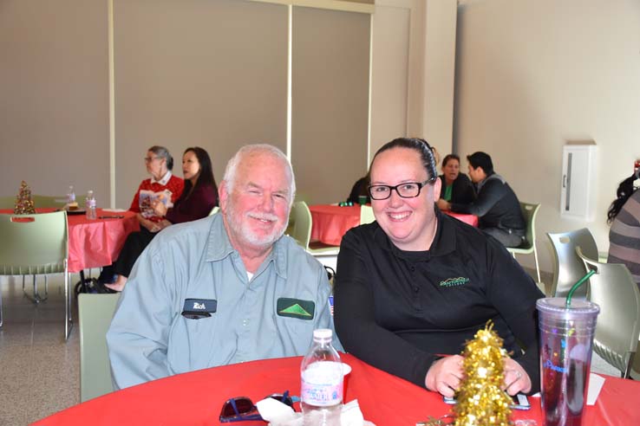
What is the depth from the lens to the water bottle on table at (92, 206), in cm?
539.8
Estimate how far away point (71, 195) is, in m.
6.06
